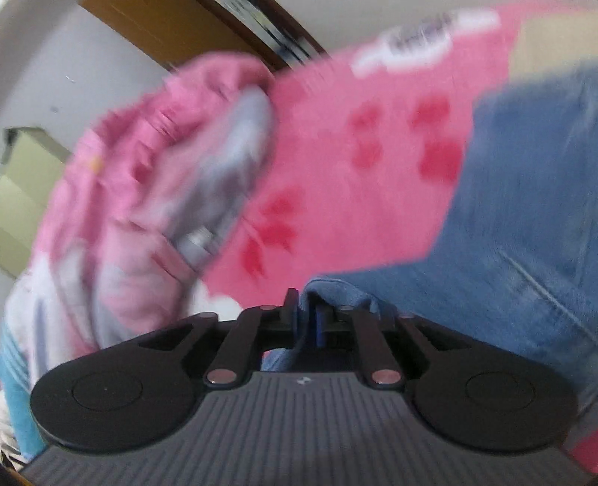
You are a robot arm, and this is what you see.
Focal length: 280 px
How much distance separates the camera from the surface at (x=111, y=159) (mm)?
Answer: 426
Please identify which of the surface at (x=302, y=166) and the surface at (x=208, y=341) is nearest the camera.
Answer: surface at (x=208, y=341)
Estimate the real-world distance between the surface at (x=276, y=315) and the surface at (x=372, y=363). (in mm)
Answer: 46
